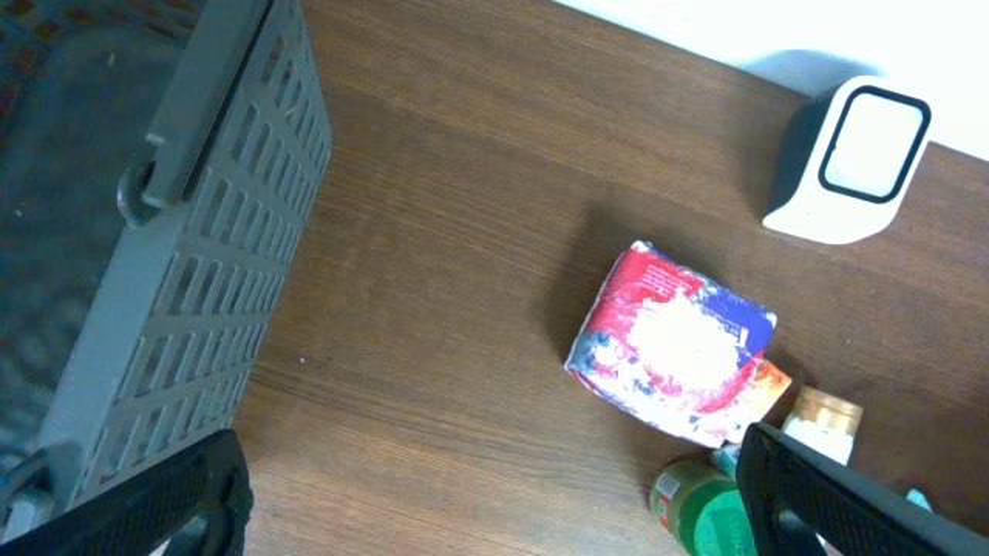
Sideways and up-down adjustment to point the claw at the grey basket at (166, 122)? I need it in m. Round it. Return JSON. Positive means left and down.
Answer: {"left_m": 0.12, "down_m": -0.04}
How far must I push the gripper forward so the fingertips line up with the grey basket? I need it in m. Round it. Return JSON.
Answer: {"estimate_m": 0.11}
